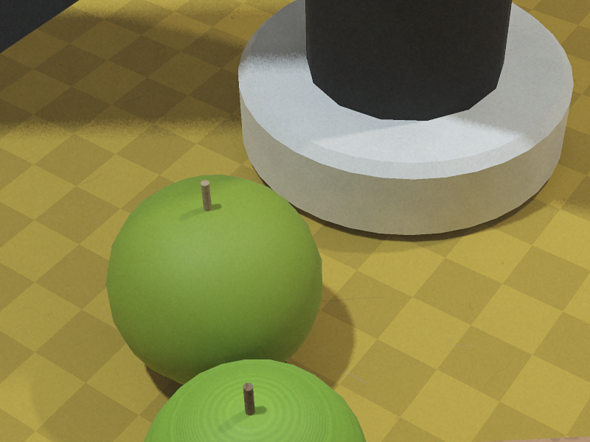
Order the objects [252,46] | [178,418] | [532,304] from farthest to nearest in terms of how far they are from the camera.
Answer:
[252,46], [532,304], [178,418]

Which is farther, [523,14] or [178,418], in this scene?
[523,14]

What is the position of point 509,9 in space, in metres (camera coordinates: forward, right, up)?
(0.400, 0.077, 0.076)

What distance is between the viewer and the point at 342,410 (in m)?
0.293

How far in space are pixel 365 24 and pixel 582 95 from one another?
0.430 feet

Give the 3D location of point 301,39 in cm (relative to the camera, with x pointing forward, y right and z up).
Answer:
(43.8, 0.2, 7.1)

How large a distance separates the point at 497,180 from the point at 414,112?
1.50 inches

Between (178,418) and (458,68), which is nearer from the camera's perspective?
(178,418)

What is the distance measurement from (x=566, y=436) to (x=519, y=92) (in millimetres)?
132

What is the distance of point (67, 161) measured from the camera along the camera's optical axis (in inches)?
17.39

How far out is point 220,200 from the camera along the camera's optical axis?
1.088ft

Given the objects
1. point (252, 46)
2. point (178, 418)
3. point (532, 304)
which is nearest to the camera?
point (178, 418)

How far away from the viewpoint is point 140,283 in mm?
324

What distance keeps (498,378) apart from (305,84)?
0.433 feet

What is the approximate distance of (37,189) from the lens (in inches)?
16.94

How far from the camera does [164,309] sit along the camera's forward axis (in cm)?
32.0

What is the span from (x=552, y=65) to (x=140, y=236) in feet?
0.596

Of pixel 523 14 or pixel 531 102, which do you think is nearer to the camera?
pixel 531 102

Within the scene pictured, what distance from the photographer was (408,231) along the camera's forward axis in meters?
0.401

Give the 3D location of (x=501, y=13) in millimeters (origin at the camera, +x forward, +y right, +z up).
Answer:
(387, 72, 72)

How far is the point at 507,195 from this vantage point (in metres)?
0.402

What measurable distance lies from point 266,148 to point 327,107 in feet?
0.088

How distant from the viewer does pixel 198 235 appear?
0.323 m
